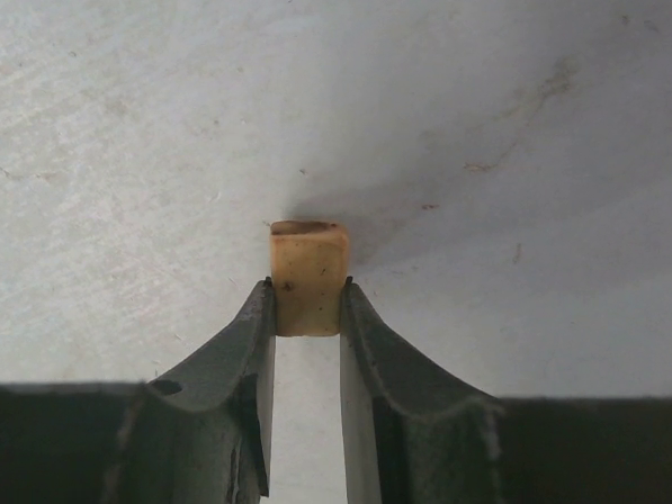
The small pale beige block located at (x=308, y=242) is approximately 2.1 cm in width.
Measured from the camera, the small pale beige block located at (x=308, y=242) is 13.5 cm away.
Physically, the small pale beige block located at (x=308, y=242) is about 3.4 cm in length.
